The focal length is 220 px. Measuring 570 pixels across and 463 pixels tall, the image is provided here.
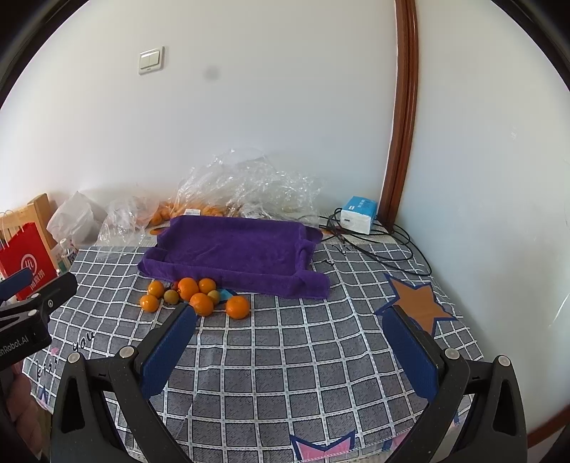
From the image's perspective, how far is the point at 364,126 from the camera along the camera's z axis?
0.603 metres

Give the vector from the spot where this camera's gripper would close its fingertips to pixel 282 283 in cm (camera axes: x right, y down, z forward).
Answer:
(-1.3, 3.5, 24.9)

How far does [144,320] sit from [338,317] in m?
0.334

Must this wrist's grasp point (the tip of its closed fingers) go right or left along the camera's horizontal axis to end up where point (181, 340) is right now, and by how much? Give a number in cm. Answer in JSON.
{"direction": "left", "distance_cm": 5.2}

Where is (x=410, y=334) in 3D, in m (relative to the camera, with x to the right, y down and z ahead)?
(0.052, 0.039, 0.078)

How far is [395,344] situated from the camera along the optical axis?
0.290ft

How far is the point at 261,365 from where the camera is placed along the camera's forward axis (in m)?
0.266

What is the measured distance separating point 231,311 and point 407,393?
298mm

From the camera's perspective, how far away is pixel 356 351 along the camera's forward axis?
0.938 ft

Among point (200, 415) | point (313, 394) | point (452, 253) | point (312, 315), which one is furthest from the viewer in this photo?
point (452, 253)

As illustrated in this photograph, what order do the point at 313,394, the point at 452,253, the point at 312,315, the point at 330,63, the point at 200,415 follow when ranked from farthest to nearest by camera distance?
the point at 330,63
the point at 452,253
the point at 312,315
the point at 313,394
the point at 200,415

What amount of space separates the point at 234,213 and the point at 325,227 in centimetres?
25.4

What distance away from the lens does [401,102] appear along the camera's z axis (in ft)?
1.722

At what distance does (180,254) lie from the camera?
0.456m

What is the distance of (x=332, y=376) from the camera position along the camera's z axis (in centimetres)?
25.7

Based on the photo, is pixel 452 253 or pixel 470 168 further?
pixel 452 253

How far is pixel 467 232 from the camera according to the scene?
15.25 inches

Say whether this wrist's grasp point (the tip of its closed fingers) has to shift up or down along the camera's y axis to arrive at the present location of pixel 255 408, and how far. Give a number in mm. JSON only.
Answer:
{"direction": "down", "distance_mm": 172}

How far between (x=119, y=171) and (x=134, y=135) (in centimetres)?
14.2

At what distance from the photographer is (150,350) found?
63 millimetres

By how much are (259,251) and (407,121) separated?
0.605 m

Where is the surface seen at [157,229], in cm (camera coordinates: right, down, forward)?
(-38.3, -3.9, 55.4)

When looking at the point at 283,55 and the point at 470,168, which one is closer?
the point at 470,168

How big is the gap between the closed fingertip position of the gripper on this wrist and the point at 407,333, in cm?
7.1

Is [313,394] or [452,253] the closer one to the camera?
[313,394]

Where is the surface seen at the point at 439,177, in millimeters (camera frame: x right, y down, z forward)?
(406, -177, 474)

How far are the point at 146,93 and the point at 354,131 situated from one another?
678mm
